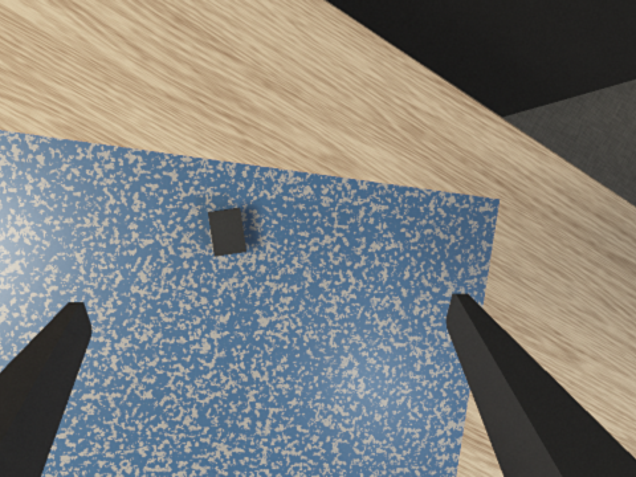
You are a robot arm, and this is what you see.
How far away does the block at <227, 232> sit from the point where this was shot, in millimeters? Roughly 351mm
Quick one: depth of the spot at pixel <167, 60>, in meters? Roughly 0.347m
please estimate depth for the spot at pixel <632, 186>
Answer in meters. Roughly 1.445m
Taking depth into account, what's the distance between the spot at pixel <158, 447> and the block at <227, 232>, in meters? Roughly 0.182m
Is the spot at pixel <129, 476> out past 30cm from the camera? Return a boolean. True
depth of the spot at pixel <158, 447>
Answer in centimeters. Roughly 36.9cm
